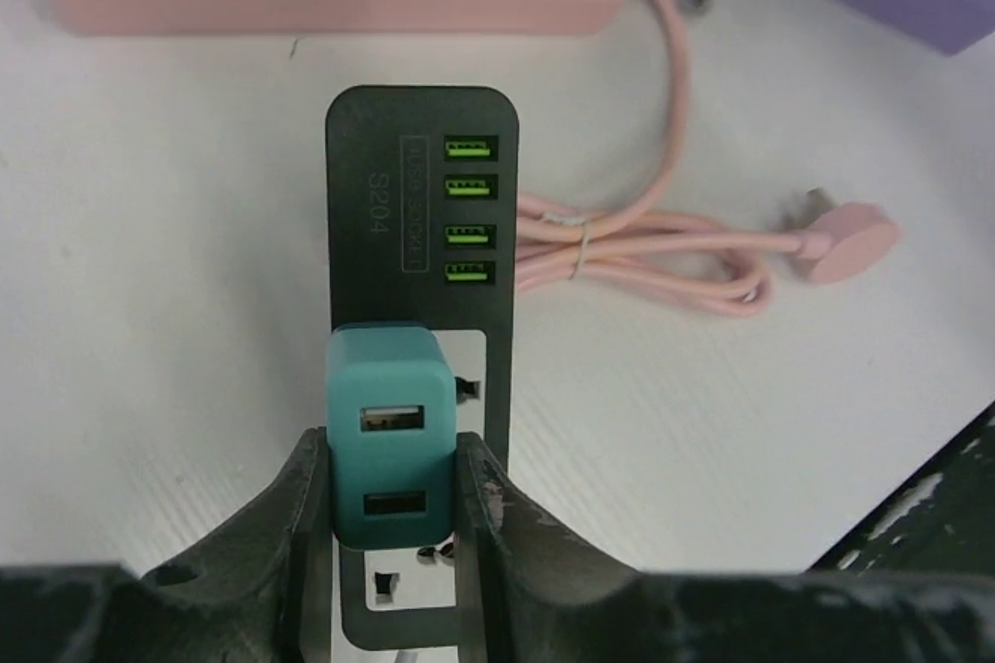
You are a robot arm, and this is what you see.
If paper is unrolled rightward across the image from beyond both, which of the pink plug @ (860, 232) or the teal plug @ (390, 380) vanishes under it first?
the teal plug
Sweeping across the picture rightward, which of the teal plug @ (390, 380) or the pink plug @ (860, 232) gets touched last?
the pink plug
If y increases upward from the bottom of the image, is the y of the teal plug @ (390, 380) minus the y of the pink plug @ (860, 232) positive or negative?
negative
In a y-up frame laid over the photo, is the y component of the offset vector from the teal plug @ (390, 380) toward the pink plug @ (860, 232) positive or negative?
positive
